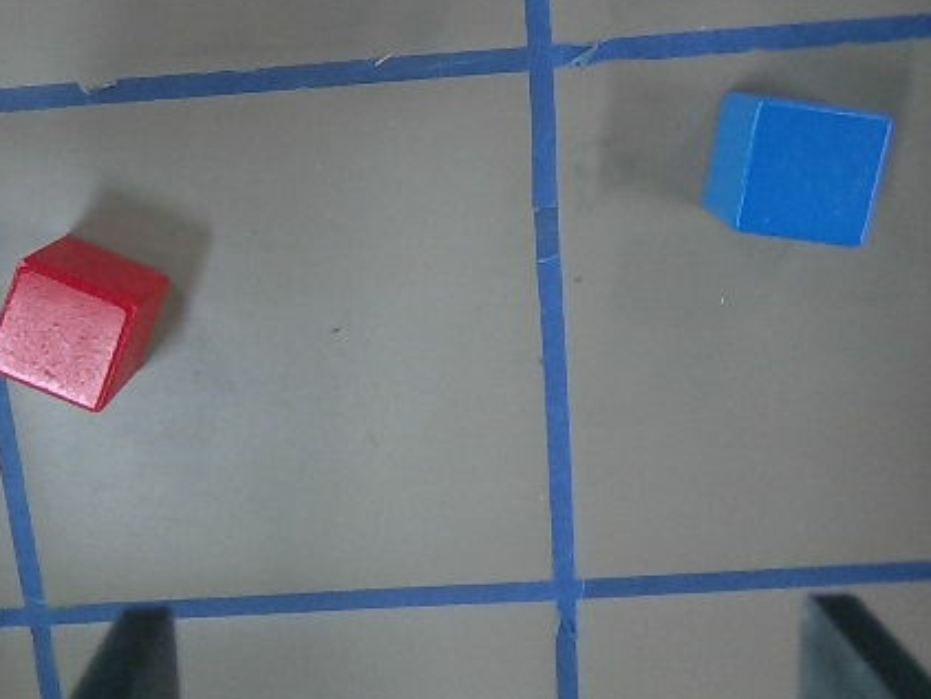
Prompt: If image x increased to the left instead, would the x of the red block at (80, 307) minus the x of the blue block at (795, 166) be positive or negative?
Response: Positive.

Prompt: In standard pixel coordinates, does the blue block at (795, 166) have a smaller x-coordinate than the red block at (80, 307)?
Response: No.

